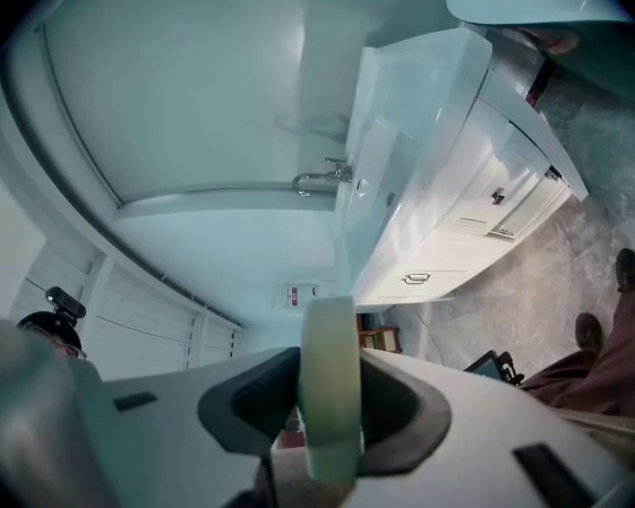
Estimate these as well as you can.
The vector from the sink at x=431, y=146 to the soap dish at x=328, y=394 has a length of 33 cm.
Measured in 3D, the distance from the spot at x=204, y=309 to the spot at x=419, y=146 is 332 cm.
The depth of the sink at x=431, y=146 is 22 cm.
Of the spot at x=204, y=309 and the spot at x=376, y=121, the camera is closer to the spot at x=376, y=121.
Along the camera's viewing axis, the soap dish at x=328, y=394 is 8 cm out.
The photo places the spot at x=386, y=231 at a depth of 38 cm.
